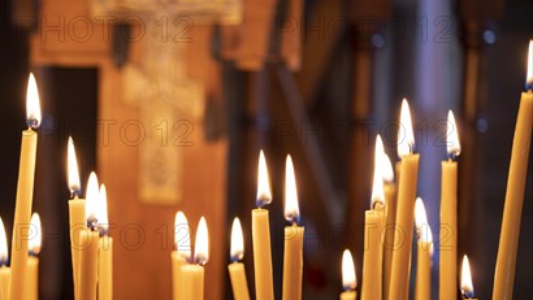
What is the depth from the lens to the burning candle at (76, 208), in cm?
85.7
